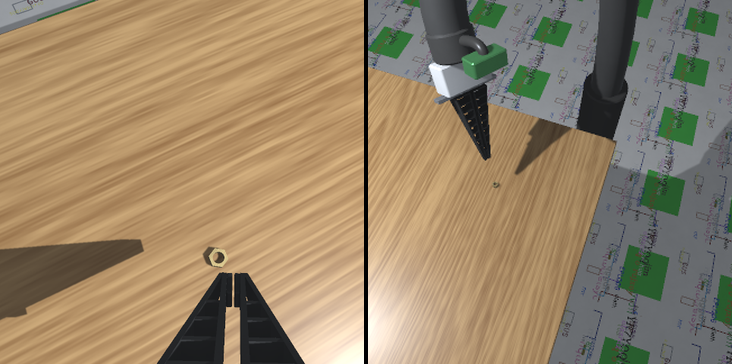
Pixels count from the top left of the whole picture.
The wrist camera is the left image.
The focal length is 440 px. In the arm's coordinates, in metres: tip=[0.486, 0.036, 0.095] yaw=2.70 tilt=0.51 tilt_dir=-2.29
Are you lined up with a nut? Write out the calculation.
Nut: pixel (222, 253)
Going straight down, the gripper lands at: (214, 288)
Gap right in the image ≈ 0.004 m
Gap up in the image ≈ 0.018 m
Image right, in the arm's axes = (cos(yaw), sin(yaw)) = (cos(2.70), sin(2.70)) = (-0.904, 0.427)
Image up, in the arm's axes = (-sin(yaw), cos(yaw)) = (-0.427, -0.904)
Move = gap right × image right + gap up × image up = 0.004 × (-0.904, 0.427) + 0.018 × (-0.427, -0.904) = (-0.011, -0.015) m
New position = tip + move = (0.486, 0.036) + (-0.011, -0.015) = (0.475, 0.021) m
Distance to move = √((-0.011)² + (-0.015)²) = 0.019 m
Lined up (within 0.02 m)? 0.019 < 0.02, so yes
